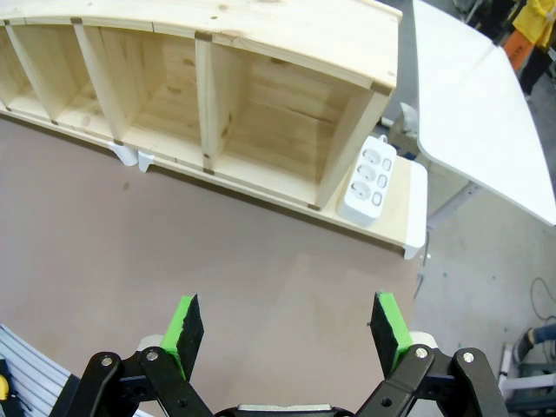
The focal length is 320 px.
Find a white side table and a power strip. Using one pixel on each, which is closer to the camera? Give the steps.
White side table: at (469, 113), depth ≈ 86.8 cm
Power strip: at (370, 178), depth ≈ 54.1 cm
Compare the depths: 54.1 < 86.8
Answer: power strip
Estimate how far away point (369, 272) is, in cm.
56.0
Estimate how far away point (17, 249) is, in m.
0.46
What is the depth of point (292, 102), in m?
0.57
